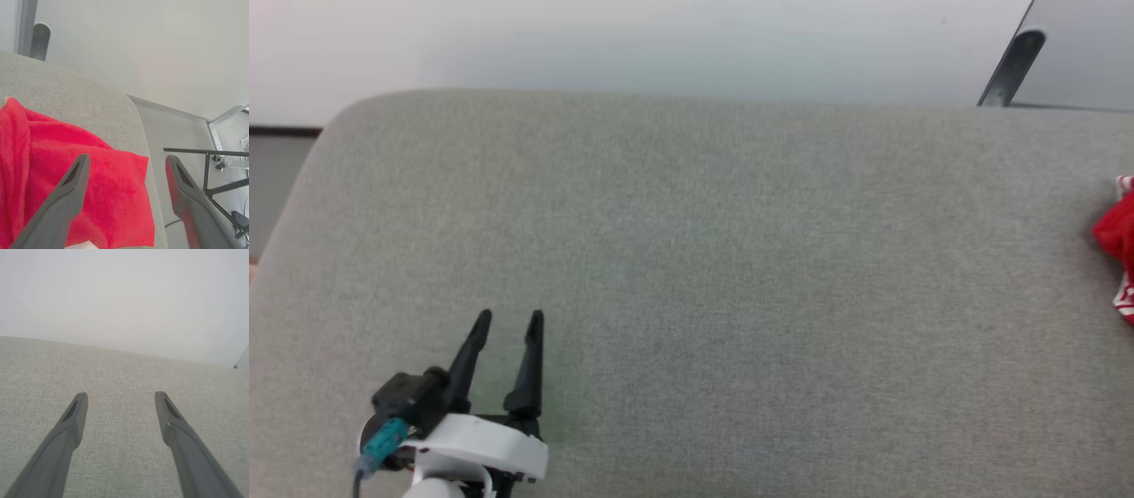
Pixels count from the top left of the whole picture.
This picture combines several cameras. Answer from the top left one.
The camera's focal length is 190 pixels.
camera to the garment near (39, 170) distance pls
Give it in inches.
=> about 7.6 inches
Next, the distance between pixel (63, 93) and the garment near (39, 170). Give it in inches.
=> about 6.3 inches
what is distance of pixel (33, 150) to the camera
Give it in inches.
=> about 7.7 inches
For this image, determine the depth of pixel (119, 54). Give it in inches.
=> about 27.7 inches
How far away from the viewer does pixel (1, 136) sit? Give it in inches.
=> about 7.1 inches
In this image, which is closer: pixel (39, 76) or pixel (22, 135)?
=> pixel (22, 135)
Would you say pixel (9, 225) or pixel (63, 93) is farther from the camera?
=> pixel (63, 93)
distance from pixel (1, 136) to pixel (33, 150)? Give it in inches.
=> about 1.3 inches
